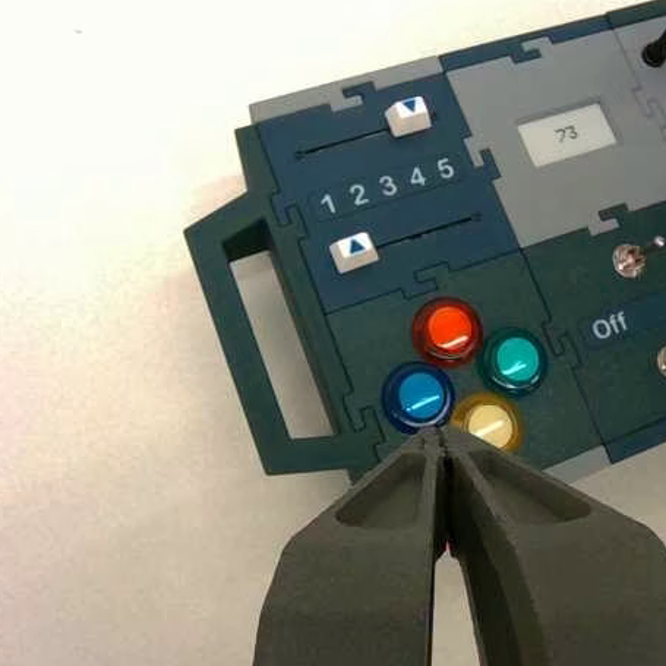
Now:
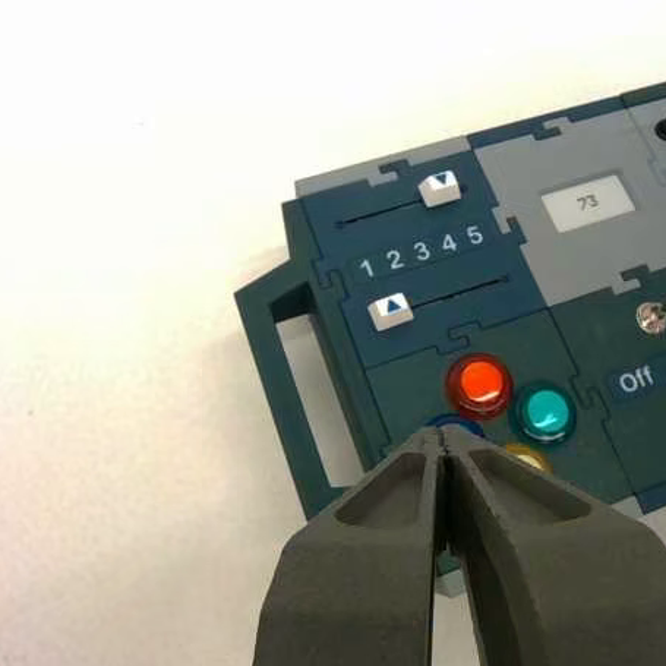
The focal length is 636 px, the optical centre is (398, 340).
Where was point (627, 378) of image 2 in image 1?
[600, 324]
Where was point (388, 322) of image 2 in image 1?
[351, 264]
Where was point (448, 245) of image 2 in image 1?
[416, 179]
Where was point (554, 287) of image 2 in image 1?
[527, 227]
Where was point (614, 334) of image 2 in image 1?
[588, 278]
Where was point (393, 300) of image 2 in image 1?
[356, 240]
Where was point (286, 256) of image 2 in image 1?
[241, 188]
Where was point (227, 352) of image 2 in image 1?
[179, 289]
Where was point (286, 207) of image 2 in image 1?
[240, 134]
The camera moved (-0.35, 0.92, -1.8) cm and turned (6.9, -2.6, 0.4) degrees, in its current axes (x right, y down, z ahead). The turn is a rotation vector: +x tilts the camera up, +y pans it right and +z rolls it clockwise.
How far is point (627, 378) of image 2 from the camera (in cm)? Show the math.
Same point in image 1: (600, 324)
Lens distortion: small
Corrected for the turn = (600, 324) rotated by (-6.9, 2.6, -0.4) degrees = (633, 400)
Disparity in y = 400 - 378 = 22 px
Pixels from centre = 400 - 340 = 60 px
Depth = (focal length * move down - pixels from centre * move ahead) / disparity = (636 * 0.92 - 60 * (-1.8)) / 22 = (585.12 - (-108)) / 22 = 693.12 / 22 = 31.5 cm
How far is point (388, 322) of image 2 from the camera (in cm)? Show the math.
Same point in image 1: (351, 264)
Lens distortion: small
Corrected for the turn = (351, 264) rotated by (-6.9, 2.6, -0.4) degrees = (380, 341)
Disparity in y = 341 - 322 = 19 px
Pixels from centre = 341 - 340 = 1 px
Depth = (focal length * move down - pixels from centre * move ahead) / disparity = (636 * 0.92 - 1 * (-1.8)) / 19 = (585.12 - (-1.8)) / 19 = 586.92 / 19 = 30.9 cm
